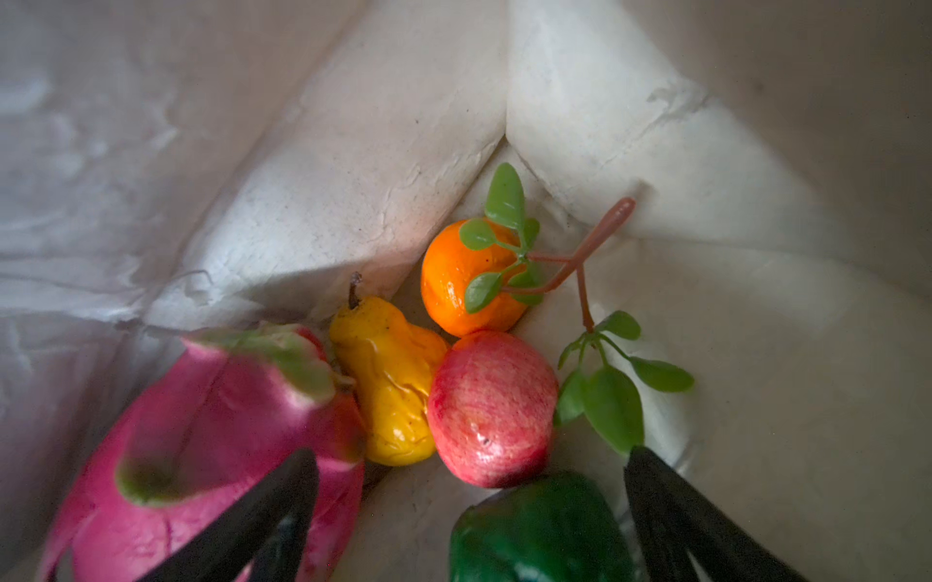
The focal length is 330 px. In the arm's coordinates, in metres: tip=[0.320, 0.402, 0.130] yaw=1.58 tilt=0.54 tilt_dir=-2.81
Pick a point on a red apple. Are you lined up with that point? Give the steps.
Red apple: at (491, 408)
Going straight down, the gripper lands at: (481, 425)
Error right in the image ≈ 0.004 m
Error up in the image ≈ 0.006 m
Image right, in the arm's axes = (cos(yaw), sin(yaw)) = (cos(1.58), sin(1.58)) = (-0.009, 1.000)
Image up, in the arm's axes = (-sin(yaw), cos(yaw)) = (-1.000, -0.009)
Move = error right × image right + error up × image up = 0.004 × (-0.009, 1.000) + 0.006 × (-1.000, -0.009) = (-0.006, 0.004) m
Target = tip + move = (0.320, 0.402) + (-0.006, 0.004) = (0.314, 0.406) m
Length of the move = √((-0.006)² + 0.004²) = 0.007 m
Lined up (within 0.02 m)? 0.007 < 0.02, so yes
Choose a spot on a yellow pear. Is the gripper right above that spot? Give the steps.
Yellow pear: at (393, 383)
Going straight down, the gripper lands at: (481, 425)
Error right in the image ≈ -0.044 m
Error up in the image ≈ 0.007 m
Image right, in the arm's axes = (cos(yaw), sin(yaw)) = (cos(1.58), sin(1.58)) = (-0.009, 1.000)
Image up, in the arm's axes = (-sin(yaw), cos(yaw)) = (-1.000, -0.009)
Move = error right × image right + error up × image up = -0.044 × (-0.009, 1.000) + 0.007 × (-1.000, -0.009) = (-0.007, -0.044) m
Target = tip + move = (0.320, 0.402) + (-0.007, -0.044) = (0.313, 0.358) m
Length of the move = √((-0.007)² + (-0.044)²) = 0.045 m
Lined up (within 0.02 m)? 0.045 ≥ 0.02, so no
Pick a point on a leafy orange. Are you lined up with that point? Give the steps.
Leafy orange: at (454, 282)
Going straight down, the gripper lands at: (481, 425)
Error right in the image ≈ -0.018 m
Error up in the image ≈ 0.052 m
Image right, in the arm's axes = (cos(yaw), sin(yaw)) = (cos(1.58), sin(1.58)) = (-0.009, 1.000)
Image up, in the arm's axes = (-sin(yaw), cos(yaw)) = (-1.000, -0.009)
Move = error right × image right + error up × image up = -0.018 × (-0.009, 1.000) + 0.052 × (-1.000, -0.009) = (-0.052, -0.018) m
Target = tip + move = (0.320, 0.402) + (-0.052, -0.018) = (0.268, 0.384) m
Length of the move = √((-0.052)² + (-0.018)²) = 0.055 m
Lined up (within 0.02 m)? 0.055 ≥ 0.02, so no
